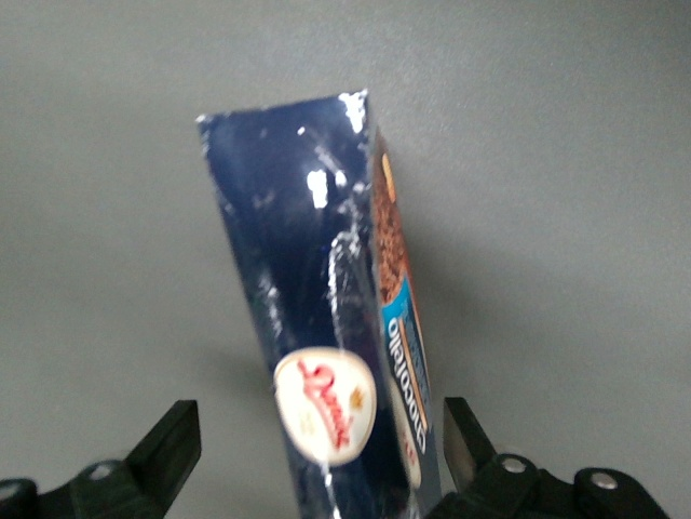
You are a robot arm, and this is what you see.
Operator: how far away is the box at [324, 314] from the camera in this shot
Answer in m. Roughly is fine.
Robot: The camera is separated from the box at [324, 314] by 0.11 m.
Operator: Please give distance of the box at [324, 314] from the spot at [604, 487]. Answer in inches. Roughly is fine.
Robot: The real-world distance between the box at [324, 314] and the spot at [604, 487] is approximately 3 in.
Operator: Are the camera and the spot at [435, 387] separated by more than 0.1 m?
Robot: yes
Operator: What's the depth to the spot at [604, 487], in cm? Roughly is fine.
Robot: The spot at [604, 487] appears at a camera distance of 9 cm.
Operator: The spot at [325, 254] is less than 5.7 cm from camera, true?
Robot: no
